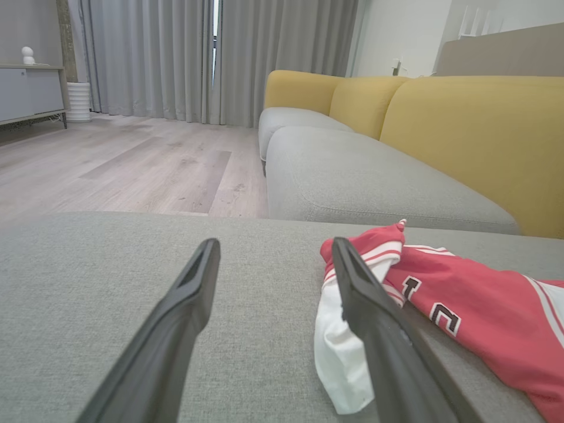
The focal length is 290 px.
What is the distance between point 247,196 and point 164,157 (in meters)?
0.828

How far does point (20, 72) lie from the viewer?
183.4cm

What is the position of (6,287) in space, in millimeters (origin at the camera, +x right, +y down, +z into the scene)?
(-245, 67, 238)

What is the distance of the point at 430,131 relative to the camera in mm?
1176

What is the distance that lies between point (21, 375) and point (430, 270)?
12.43 inches

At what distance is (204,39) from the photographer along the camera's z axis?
3.145 meters

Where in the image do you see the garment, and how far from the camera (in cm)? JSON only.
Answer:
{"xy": [485, 299], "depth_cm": 23.1}

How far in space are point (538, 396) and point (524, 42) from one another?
4.836 feet

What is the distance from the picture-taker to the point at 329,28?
3.205 m

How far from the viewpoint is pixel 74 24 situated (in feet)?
9.364

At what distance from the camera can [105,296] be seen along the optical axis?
23.9 cm

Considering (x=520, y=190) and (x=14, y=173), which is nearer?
(x=520, y=190)

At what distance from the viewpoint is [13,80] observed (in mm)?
1776

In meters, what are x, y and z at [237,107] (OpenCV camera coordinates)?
(-0.523, -1.233, 3.449)

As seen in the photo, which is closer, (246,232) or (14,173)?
(246,232)

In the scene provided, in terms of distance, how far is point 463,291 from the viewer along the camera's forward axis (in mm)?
236

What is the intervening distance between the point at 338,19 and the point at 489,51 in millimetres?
2315
